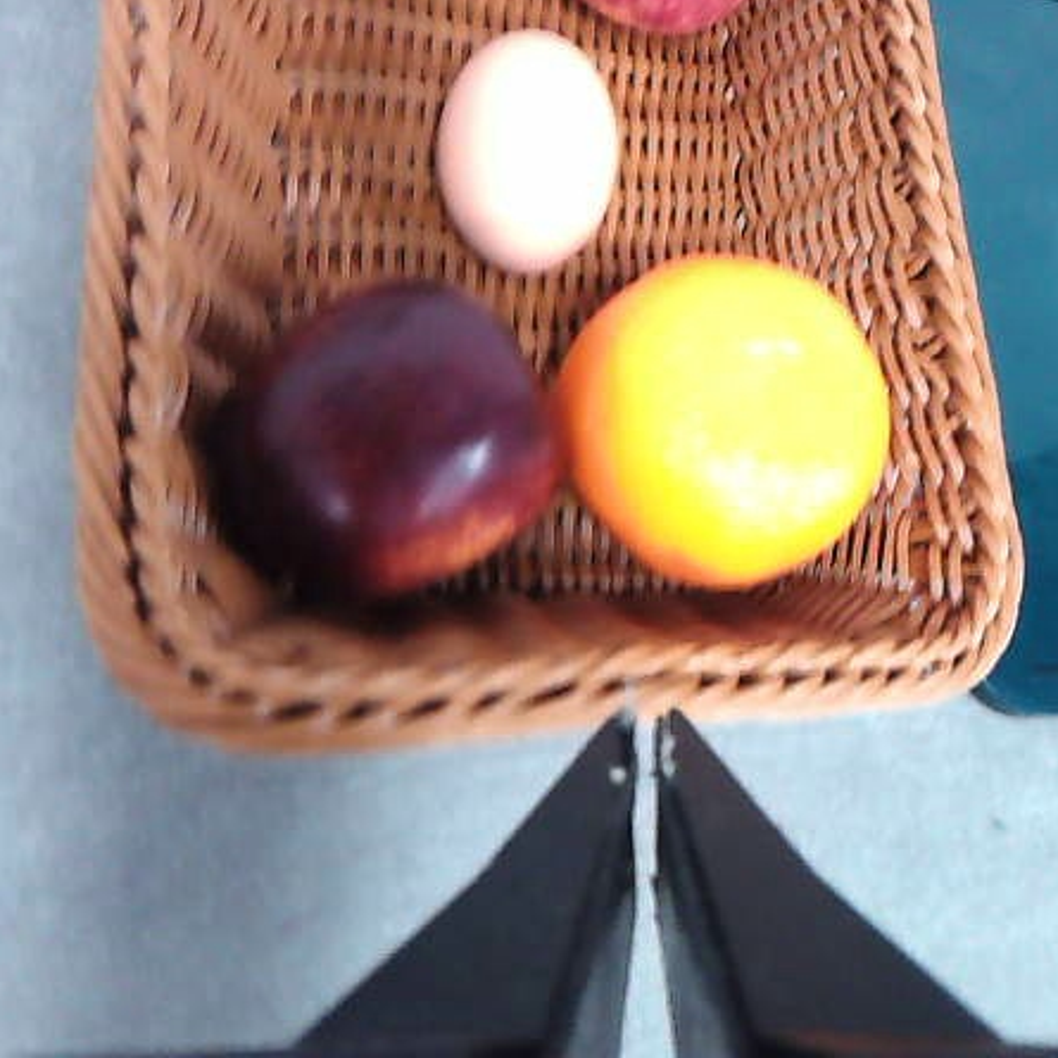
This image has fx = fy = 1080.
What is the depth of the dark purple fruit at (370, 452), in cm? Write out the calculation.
Real size ≈ 6.8 cm
Edges: (234, 534), (524, 361)
Size in the image = √((524 - 234)² + (534 - 361)²) = 338 px
Depth = focal length × real size / size in the image = 1080 × 6.8 / 338 = 21.7 cm
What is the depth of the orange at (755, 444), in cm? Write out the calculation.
Real size ≈ 7.4 cm
Edges: (612, 301), (842, 532)
Size in the image = √((842 - 612)² + (532 - 301)²) = 326 px
Depth = focal length × real size / size in the image = 1080 × 7.4 / 326 = 24.5 cm
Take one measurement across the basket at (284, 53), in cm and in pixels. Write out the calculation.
Real size ≈ 19.8 cm
Edges: (84, 334), (983, 334)
Size in the image = 983 - 84 = 899 px
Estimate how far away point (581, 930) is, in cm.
8.2
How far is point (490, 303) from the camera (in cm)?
28.4
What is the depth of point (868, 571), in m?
0.272
